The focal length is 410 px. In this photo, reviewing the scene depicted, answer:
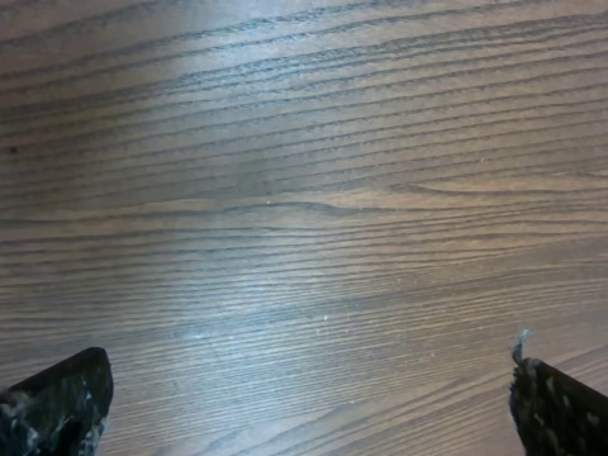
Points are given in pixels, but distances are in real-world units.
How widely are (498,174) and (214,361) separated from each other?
21.4 cm

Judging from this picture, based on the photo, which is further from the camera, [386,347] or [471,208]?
[386,347]

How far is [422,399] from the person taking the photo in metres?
0.318

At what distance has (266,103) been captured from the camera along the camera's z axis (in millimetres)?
205

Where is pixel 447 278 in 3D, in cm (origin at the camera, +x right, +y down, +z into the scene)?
(9.9, 3.4, 27.9)

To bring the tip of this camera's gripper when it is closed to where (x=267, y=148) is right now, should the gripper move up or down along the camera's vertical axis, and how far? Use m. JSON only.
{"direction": "up", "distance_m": 0.075}

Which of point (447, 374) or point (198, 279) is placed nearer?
point (198, 279)

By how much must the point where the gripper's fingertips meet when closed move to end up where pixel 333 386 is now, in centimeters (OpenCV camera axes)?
(1.9, 7.8, 19.3)

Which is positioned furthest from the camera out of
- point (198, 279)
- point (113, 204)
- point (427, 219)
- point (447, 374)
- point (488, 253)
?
point (447, 374)

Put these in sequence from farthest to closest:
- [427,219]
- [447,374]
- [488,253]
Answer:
[447,374] > [488,253] > [427,219]

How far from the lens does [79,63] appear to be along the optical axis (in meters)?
0.179

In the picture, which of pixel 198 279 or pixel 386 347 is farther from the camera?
pixel 386 347

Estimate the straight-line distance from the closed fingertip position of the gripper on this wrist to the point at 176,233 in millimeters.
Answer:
144

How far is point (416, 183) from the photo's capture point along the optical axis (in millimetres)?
245

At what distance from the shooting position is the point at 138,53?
0.602ft

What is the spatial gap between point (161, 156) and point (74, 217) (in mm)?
51

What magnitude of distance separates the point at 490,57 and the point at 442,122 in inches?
1.74

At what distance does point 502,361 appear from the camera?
328 millimetres

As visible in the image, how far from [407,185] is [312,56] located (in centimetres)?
9.2

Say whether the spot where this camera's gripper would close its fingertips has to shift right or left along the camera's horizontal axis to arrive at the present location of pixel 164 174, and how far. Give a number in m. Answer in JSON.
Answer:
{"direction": "left", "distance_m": 0.071}

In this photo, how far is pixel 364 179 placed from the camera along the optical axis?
0.771 ft

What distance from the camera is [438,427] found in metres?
0.337

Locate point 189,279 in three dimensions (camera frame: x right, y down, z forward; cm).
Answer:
(-6.3, 2.8, 22.9)

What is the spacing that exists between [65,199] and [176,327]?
3.57 inches

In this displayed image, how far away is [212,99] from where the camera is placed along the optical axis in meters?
0.198

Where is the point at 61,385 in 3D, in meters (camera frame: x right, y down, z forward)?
(-0.046, 0.030, 0.078)

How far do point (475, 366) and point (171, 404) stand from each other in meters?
0.228
